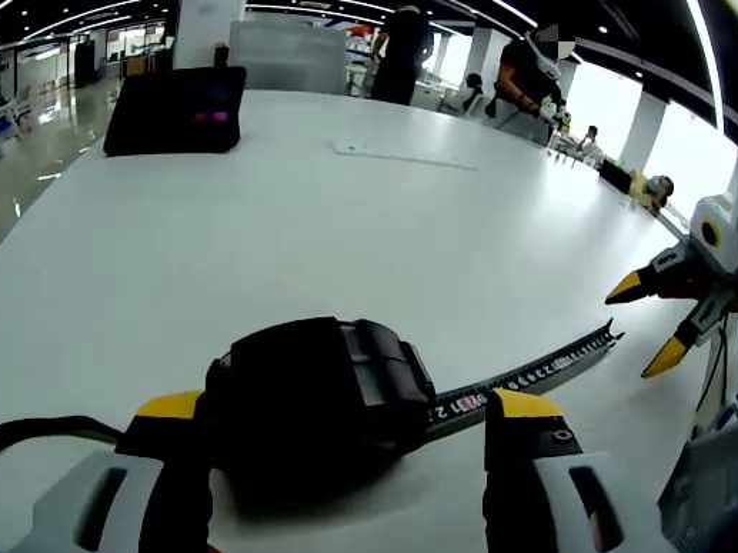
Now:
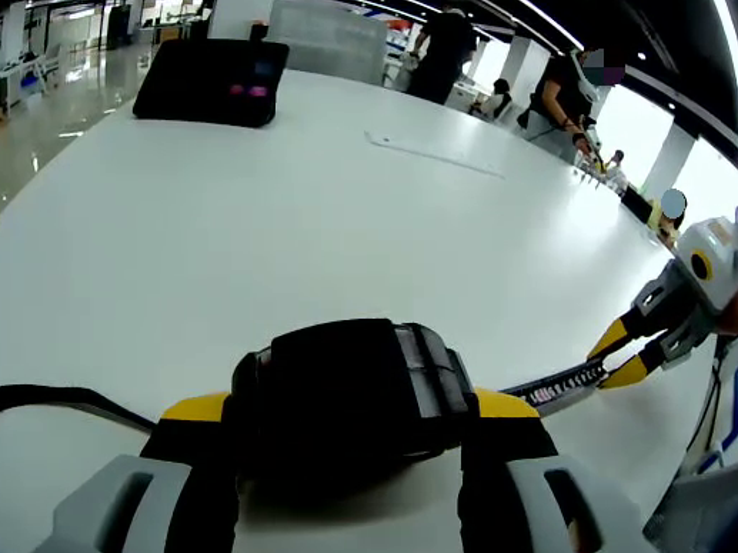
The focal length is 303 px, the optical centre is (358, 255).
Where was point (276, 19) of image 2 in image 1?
[235, 40]
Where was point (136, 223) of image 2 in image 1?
[115, 259]
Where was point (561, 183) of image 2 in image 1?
[536, 167]
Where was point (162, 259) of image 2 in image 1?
[141, 290]
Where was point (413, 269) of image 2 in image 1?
[385, 271]
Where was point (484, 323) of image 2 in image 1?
[463, 316]
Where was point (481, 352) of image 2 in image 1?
[460, 348]
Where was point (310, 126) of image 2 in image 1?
[276, 144]
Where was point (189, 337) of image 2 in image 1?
[172, 362]
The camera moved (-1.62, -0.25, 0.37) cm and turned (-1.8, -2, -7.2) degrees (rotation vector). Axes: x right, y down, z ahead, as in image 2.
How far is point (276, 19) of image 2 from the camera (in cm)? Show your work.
Match in image 1: (235, 40)
Lens distortion: too large to triangulate
Depth by eye ~ 80.4 cm
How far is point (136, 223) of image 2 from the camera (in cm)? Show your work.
Match in image 1: (115, 259)
Lens distortion: too large to triangulate
Depth by eye ~ 20.5 cm
